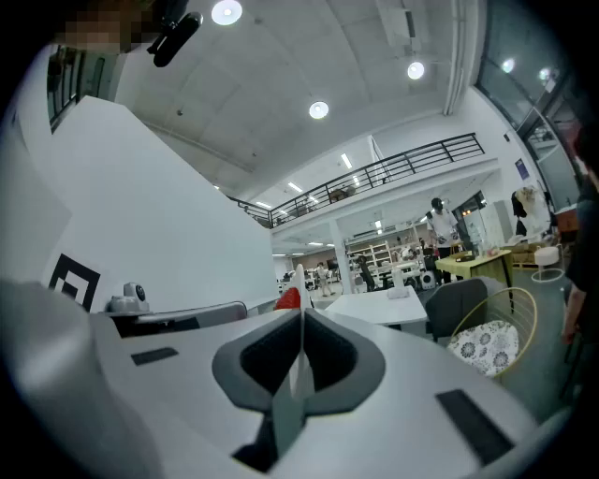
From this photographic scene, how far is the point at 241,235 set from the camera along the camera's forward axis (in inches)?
88.28

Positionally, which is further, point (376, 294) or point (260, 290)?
point (260, 290)

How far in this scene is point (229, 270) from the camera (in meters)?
1.83

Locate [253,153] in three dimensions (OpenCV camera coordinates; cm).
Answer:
(-192.2, -335.6, 485.2)

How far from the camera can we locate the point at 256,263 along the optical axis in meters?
2.39

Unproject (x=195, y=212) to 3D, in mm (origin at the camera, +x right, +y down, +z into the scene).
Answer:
(-1413, -356, 1583)

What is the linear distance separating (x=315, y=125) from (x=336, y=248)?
4338mm

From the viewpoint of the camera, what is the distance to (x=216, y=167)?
5.29 metres

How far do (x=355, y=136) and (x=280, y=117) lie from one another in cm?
254.5

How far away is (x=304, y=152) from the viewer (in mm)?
4639

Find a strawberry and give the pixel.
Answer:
(288, 300)

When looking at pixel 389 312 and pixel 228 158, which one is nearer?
pixel 389 312

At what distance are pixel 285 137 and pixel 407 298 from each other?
5807 mm

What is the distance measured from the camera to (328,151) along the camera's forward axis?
4316 mm

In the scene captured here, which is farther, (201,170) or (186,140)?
(201,170)

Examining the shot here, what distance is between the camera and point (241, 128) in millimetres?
3970

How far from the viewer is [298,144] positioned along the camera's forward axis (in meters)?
4.67

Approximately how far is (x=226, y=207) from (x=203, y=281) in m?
1.25
